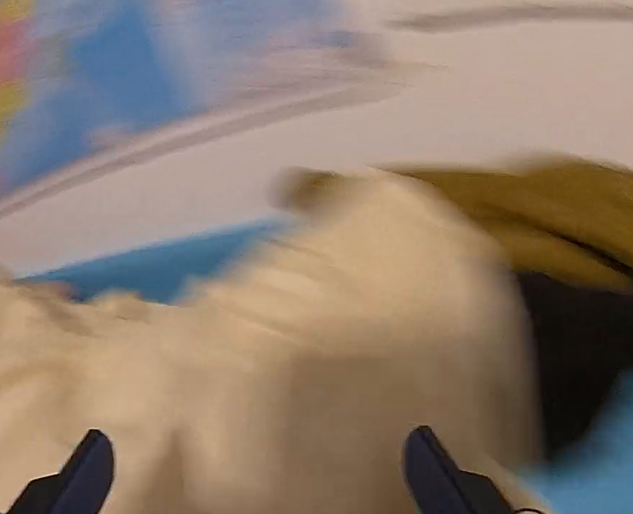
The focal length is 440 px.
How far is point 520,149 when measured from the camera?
1.129 feet

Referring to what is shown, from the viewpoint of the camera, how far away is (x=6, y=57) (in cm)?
33.7

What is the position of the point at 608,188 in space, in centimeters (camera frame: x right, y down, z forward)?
(16.5, -4.4, 21.0)

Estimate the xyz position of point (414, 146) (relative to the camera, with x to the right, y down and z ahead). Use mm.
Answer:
(82, -93, 360)

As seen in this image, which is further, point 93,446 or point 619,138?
point 619,138

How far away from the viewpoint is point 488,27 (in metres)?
0.298

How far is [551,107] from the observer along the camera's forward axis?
1.050ft

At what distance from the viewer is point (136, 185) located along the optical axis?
413 millimetres

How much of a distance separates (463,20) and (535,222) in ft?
0.580

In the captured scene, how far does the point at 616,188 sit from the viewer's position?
0.677ft

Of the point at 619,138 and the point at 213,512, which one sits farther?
the point at 619,138

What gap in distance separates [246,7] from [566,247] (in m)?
0.284

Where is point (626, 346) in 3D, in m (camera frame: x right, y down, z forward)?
(0.162, 0.038, 0.185)

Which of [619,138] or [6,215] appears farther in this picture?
[6,215]

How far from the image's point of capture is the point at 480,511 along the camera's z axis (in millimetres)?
73

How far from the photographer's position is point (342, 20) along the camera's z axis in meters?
0.314

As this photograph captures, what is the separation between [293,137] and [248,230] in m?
0.101

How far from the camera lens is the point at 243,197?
407 millimetres

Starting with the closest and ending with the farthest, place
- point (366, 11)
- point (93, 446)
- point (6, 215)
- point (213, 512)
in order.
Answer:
point (93, 446), point (213, 512), point (366, 11), point (6, 215)

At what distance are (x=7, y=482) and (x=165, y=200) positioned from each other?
11.79 inches

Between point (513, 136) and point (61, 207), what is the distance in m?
0.457

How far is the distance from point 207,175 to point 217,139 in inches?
1.48

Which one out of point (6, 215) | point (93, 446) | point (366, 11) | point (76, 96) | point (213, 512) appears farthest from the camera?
point (6, 215)
